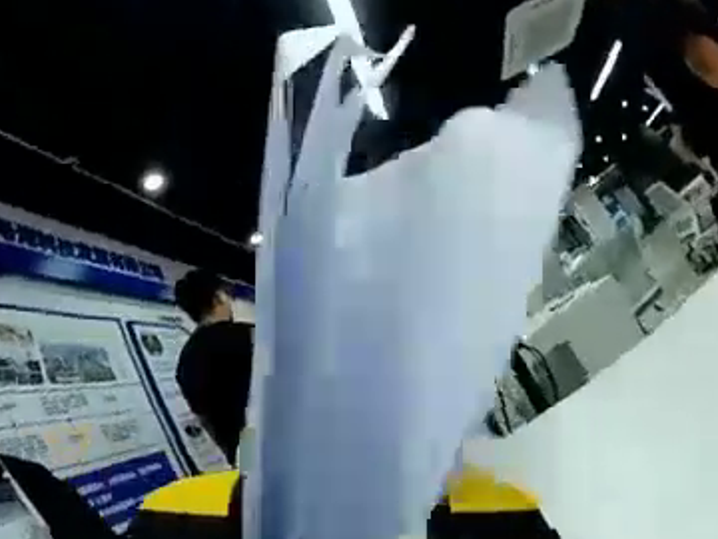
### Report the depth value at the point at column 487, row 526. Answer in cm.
Approximately 7.2 cm

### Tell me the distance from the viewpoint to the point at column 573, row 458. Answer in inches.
Approximately 15.5 in

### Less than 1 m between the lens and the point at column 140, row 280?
No

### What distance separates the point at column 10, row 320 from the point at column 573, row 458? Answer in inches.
Approximately 78.5 in

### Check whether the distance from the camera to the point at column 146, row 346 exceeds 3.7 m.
No

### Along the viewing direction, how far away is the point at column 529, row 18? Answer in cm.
Approximately 256.9 cm

